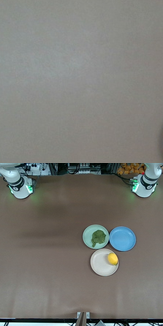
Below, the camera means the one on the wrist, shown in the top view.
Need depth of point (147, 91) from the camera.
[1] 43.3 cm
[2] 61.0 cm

[2] 61.0 cm

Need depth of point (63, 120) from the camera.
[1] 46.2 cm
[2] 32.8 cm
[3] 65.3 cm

[3] 65.3 cm

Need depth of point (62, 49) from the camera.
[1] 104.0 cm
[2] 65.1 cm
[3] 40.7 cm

[2] 65.1 cm

